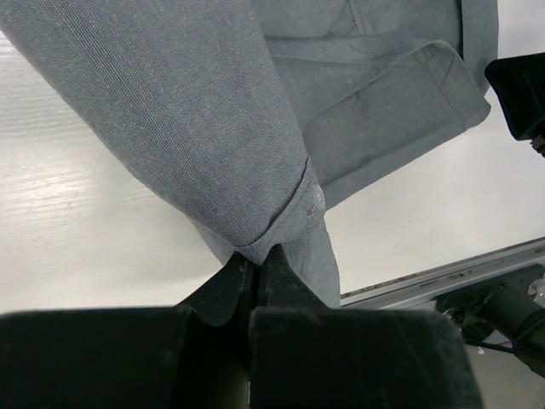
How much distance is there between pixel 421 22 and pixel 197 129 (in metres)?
0.255

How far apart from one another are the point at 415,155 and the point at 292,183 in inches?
8.53

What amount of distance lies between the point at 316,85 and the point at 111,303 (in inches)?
9.86

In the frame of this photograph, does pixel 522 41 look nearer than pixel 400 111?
No

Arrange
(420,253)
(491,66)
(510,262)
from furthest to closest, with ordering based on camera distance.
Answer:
1. (510,262)
2. (420,253)
3. (491,66)

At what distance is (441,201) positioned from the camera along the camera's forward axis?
1.243 feet

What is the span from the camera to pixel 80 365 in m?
0.031

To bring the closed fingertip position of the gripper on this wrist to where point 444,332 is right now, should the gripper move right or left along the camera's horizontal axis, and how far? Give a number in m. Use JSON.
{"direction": "right", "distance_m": 0.023}

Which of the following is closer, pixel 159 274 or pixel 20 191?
pixel 20 191

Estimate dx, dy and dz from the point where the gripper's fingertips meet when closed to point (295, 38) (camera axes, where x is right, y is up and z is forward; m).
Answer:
(0.021, 0.141, 0.093)

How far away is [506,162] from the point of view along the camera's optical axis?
0.389 m

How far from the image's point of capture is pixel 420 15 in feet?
0.878

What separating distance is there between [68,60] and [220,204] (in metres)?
0.058

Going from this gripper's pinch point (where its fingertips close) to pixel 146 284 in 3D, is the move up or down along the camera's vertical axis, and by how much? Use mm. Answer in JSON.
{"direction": "down", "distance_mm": 50}

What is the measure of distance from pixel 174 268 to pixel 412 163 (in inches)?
10.04

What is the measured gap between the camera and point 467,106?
0.284 meters

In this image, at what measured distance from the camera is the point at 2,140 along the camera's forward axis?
213 mm

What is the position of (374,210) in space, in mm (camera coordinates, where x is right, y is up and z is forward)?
(104, -1, 348)

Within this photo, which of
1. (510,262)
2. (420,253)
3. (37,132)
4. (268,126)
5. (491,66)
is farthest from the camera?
(510,262)

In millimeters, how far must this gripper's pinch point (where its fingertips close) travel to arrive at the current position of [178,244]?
157

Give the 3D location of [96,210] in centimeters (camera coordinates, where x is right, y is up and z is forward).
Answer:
(-13.5, -0.1, 25.1)

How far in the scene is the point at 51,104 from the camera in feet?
0.704

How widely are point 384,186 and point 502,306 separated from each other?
283mm

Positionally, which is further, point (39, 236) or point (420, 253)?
point (420, 253)

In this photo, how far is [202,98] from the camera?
0.099 metres

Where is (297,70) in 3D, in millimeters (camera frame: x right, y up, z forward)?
(17, 104, 248)

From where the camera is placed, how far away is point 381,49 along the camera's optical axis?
0.262m
